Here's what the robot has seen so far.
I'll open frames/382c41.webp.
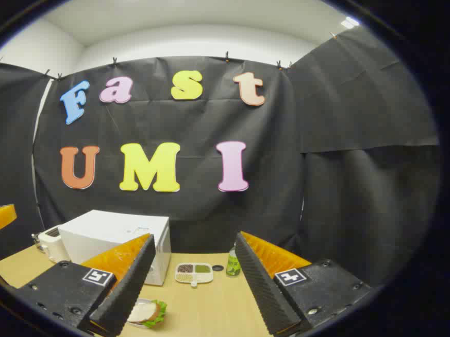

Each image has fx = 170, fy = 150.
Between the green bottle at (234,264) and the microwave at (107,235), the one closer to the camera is the microwave.
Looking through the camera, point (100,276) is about 4.8 cm away.
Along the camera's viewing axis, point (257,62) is 96.5 cm out.
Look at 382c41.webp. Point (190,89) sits 90.2 cm from the camera.
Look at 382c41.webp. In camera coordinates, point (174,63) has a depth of 87.4 cm.
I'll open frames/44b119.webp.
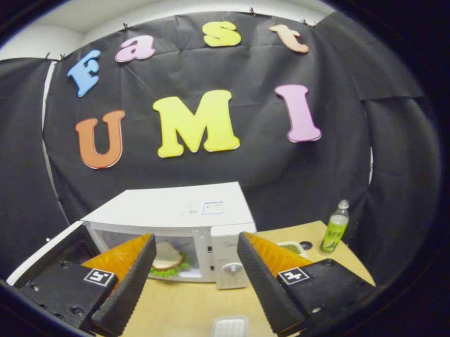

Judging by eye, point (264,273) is 7.9 cm from the camera.
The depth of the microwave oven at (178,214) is 35.0 cm.
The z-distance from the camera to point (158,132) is 67.3 cm.
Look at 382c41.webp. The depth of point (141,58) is 83.4 cm.
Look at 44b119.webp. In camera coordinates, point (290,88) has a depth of 65.0 cm.
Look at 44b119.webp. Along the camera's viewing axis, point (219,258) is 28.7 cm out.
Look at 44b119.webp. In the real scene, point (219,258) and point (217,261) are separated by 0.9 cm, point to point.
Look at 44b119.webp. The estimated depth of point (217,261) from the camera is 28.9 cm.
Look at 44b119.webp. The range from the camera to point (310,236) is 53.9 cm.
